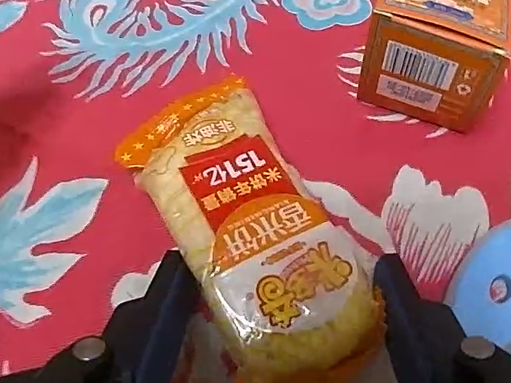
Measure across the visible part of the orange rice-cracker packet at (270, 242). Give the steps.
Real size ≈ 3.7 cm
Edge pixels: (197, 278), (327, 215)
Apparent size = √((327 - 197)² + (278 - 215)²) = 144 px
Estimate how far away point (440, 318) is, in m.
0.090
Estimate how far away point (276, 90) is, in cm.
16.5
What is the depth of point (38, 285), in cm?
12.6
